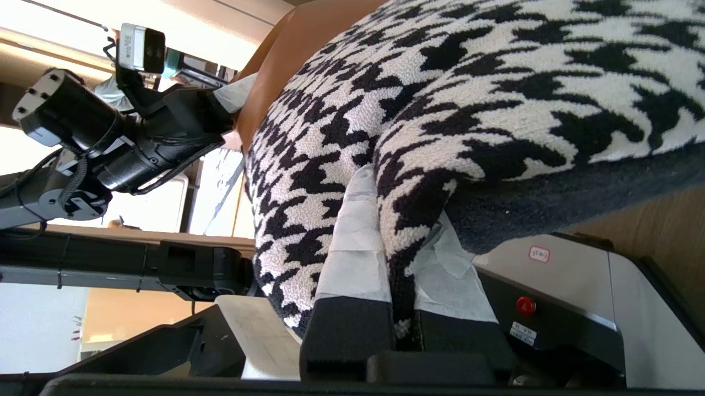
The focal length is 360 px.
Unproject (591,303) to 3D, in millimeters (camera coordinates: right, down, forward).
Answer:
(322, 142, 475)

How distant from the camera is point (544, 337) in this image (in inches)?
20.63

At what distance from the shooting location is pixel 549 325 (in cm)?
51.8

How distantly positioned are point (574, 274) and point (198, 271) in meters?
0.555

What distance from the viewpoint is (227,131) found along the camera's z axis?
1.237 ft

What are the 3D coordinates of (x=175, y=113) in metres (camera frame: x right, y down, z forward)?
(-0.186, -0.089, 0.365)

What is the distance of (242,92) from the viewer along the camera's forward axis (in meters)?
0.356

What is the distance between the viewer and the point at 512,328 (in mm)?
568

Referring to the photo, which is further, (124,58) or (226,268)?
(226,268)

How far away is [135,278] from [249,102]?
1.126ft

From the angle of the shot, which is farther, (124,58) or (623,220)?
(623,220)

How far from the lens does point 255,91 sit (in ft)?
1.119

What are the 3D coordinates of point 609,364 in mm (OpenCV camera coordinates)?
(334, 218, 458)

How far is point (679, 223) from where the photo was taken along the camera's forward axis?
0.576 meters

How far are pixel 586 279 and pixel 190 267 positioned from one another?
1.891 feet

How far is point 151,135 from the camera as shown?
381 mm

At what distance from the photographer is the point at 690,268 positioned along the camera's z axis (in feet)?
1.837

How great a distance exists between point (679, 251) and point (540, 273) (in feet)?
0.845

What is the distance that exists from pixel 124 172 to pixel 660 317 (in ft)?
2.137

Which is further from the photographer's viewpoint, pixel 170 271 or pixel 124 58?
pixel 170 271

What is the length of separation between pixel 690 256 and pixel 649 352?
9.93 inches
